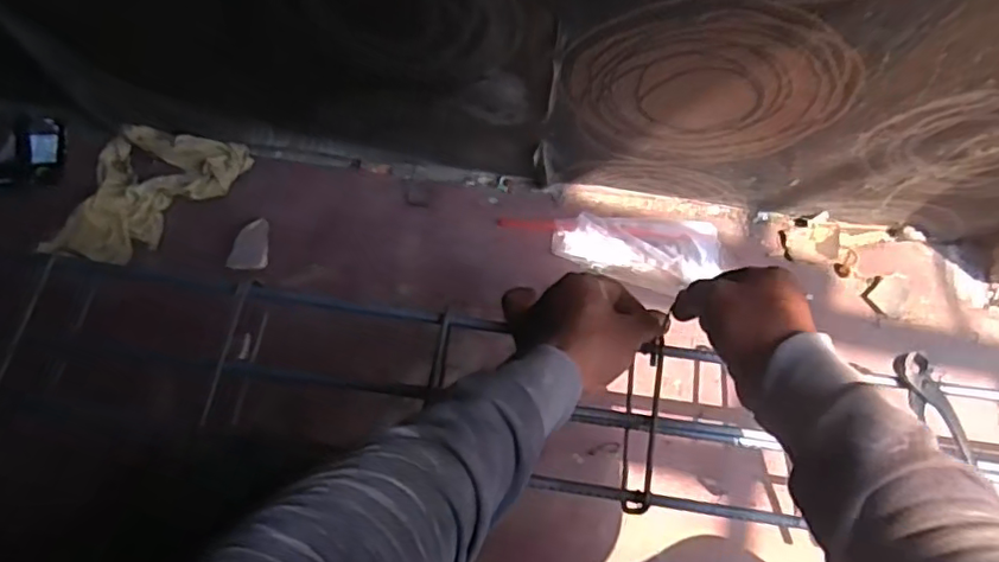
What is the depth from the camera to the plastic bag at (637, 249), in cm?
78.2
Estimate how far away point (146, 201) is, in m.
0.79
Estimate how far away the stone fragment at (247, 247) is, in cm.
78.9
